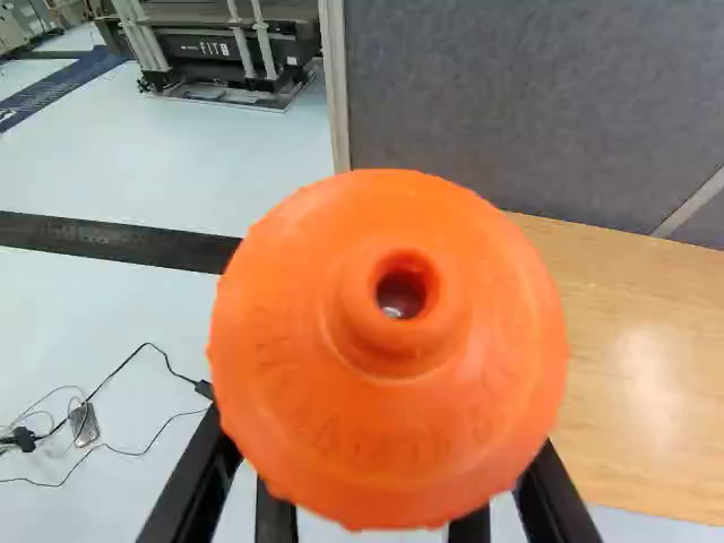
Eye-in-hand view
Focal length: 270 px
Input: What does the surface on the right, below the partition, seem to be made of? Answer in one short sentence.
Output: It seems to be made of light brown wood or a wood-look laminate.
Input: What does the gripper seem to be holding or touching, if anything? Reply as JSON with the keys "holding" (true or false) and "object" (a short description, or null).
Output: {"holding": true, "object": "round orange object with a hole in its raised centre"}
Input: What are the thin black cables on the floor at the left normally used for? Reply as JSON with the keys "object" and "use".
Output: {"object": "thin black cables", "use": "carrying power or data between devices"}
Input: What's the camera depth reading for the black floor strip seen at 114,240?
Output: ~1.59 m
